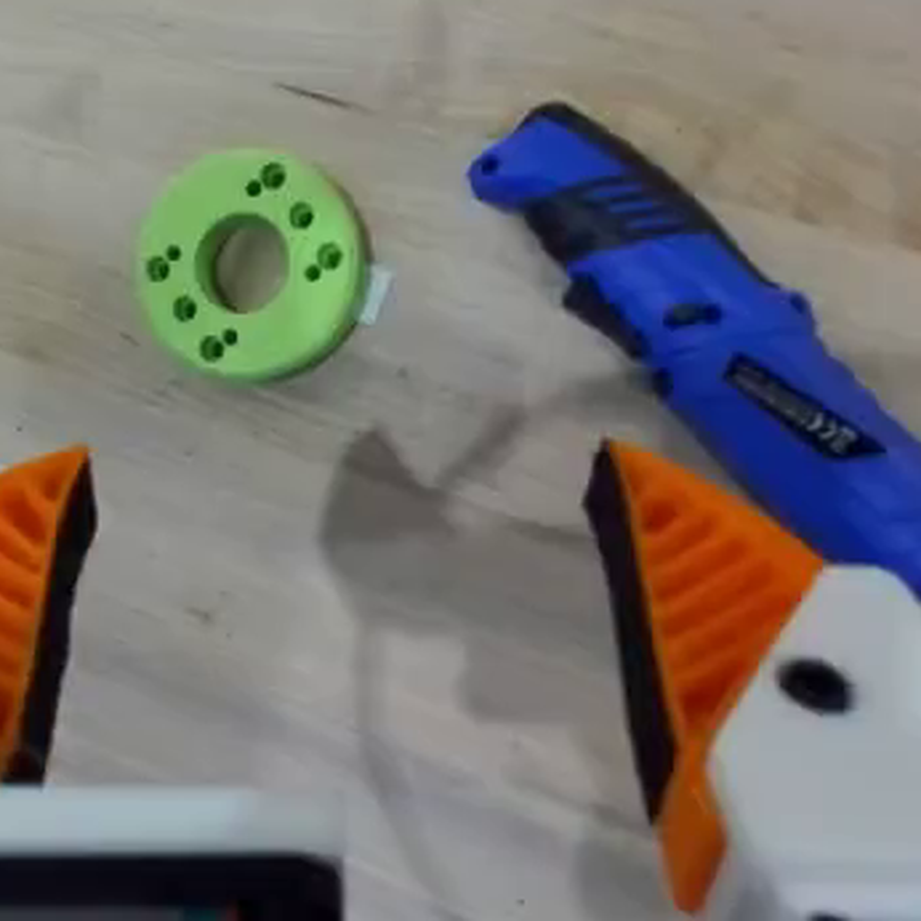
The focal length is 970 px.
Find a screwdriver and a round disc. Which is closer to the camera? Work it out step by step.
Screwdriver: at (725, 363), depth ≈ 30.6 cm
Round disc: at (246, 262), depth ≈ 38.9 cm
Comparison: 30.6 < 38.9
Answer: screwdriver
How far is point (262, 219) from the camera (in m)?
0.37
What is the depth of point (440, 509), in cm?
37.3
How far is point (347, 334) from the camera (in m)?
0.38
